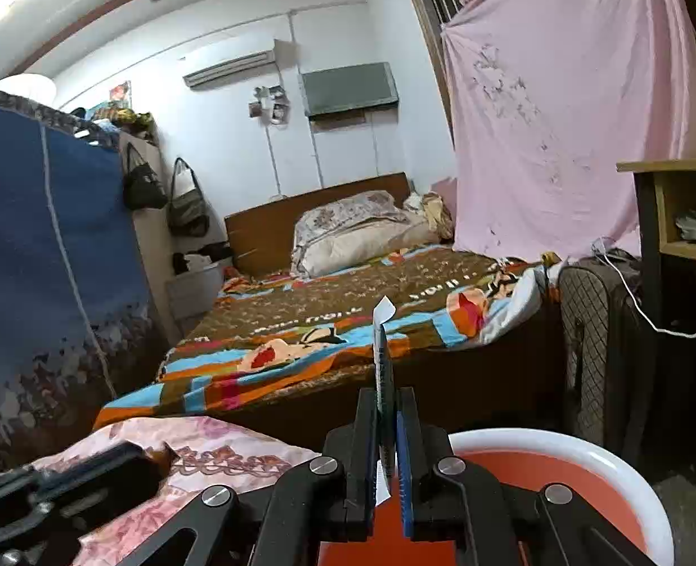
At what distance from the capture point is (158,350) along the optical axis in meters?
1.727

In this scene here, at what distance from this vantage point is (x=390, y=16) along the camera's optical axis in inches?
79.84

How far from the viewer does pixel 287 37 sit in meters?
2.359

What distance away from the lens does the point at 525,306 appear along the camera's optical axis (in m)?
0.681

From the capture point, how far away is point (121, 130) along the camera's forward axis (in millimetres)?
1688

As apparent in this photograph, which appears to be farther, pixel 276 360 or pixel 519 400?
pixel 276 360

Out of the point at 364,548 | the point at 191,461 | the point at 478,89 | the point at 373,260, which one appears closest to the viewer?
the point at 364,548

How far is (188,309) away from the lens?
2.156m

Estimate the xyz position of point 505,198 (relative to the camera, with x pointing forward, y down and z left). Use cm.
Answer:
(136.3, -37.9, -67.4)

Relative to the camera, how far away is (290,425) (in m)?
0.664

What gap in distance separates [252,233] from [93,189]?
130.7 centimetres

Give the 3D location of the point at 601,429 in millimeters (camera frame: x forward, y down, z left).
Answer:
(572, 323, -566)

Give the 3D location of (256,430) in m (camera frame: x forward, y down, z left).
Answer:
(0.656, 0.300, 0.195)

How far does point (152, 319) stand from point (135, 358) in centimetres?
36.3

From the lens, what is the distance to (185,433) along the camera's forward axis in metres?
0.325

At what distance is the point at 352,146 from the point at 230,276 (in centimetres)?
135.2

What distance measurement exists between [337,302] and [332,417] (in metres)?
0.656

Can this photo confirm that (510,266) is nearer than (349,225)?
Yes

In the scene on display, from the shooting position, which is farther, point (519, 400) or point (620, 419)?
point (519, 400)

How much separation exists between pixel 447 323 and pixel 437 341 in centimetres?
5.8

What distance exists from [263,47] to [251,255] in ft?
5.534

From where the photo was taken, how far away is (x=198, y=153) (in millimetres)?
2459

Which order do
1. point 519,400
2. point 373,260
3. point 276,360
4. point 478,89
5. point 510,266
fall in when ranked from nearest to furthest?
point 519,400, point 276,360, point 510,266, point 478,89, point 373,260
